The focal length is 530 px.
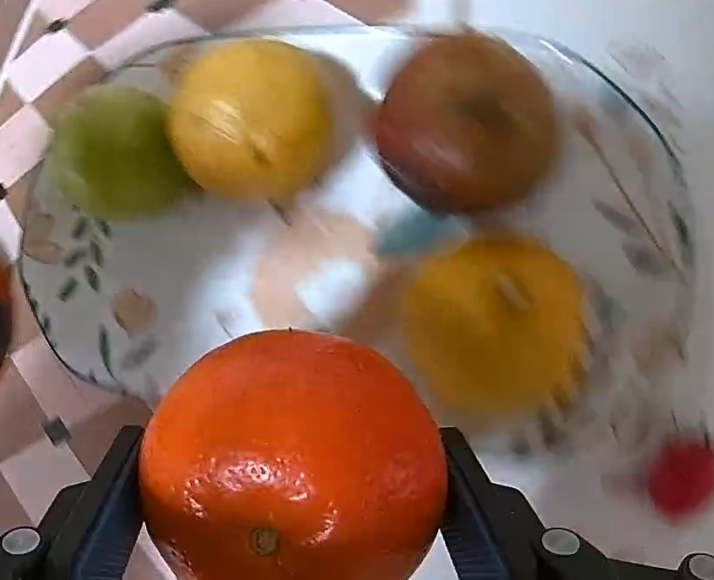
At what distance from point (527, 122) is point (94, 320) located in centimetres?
18.7

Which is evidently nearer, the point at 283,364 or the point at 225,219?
the point at 283,364

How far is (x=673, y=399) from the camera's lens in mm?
180

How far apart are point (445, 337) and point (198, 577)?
0.089 meters

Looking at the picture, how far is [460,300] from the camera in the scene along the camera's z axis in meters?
0.141

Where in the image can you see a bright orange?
(294, 479)

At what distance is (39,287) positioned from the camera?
8.11 inches

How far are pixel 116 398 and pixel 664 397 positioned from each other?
0.234 m

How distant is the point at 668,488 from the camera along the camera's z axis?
15.8 centimetres

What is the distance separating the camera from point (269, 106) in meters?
0.164

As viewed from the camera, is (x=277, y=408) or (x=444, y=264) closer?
(x=277, y=408)

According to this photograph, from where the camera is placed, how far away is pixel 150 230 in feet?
0.728

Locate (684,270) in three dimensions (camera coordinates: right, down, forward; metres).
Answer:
(0.116, -0.007, 0.161)

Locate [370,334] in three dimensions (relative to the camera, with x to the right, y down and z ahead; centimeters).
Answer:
(0.5, 1.7, 19.7)

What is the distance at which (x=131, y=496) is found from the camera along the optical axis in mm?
89

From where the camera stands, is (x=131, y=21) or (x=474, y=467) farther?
(x=131, y=21)

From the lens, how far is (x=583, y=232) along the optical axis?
18.9 centimetres

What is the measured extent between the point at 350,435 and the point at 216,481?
0.078 feet
